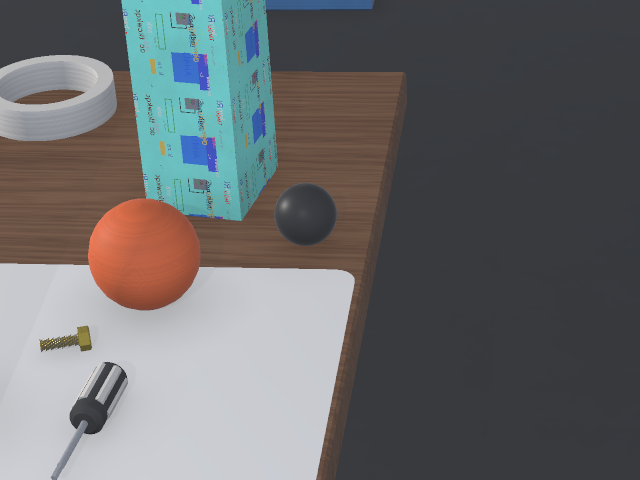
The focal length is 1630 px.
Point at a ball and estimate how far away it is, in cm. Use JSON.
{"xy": [305, 214], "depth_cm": 101.1}
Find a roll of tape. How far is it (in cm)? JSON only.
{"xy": [57, 114], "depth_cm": 117.7}
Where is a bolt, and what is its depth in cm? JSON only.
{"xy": [68, 341], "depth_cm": 94.2}
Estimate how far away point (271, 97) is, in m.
1.10
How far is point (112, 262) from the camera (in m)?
0.94
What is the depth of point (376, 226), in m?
1.06
